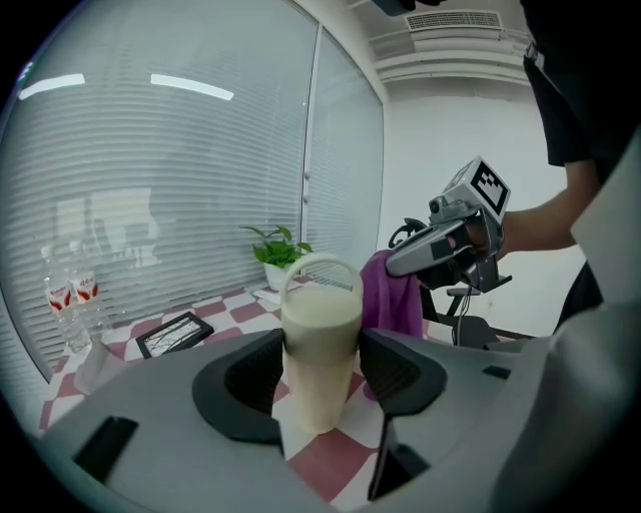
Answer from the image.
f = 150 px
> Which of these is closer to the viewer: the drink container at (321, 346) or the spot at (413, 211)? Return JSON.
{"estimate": "drink container at (321, 346)"}
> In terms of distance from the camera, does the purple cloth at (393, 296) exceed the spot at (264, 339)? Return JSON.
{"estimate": true}
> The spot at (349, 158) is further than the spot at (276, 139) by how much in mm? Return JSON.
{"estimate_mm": 387}
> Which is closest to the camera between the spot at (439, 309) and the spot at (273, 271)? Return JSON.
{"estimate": "spot at (273, 271)"}
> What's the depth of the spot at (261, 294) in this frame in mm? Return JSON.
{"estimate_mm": 451}
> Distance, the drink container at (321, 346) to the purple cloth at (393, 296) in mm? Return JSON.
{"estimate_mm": 119}
